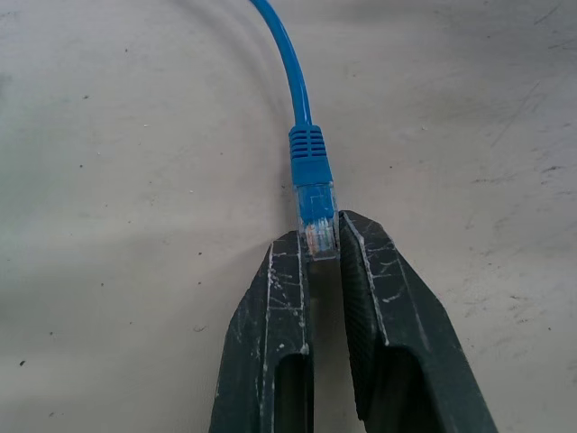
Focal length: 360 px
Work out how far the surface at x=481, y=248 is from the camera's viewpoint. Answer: 10.3 cm
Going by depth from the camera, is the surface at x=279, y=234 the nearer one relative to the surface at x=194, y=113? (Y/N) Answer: Y
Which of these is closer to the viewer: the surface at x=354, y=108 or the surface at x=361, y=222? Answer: the surface at x=361, y=222
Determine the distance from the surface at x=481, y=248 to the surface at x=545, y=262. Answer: 1.7 cm
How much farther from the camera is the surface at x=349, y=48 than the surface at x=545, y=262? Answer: 4.0 cm
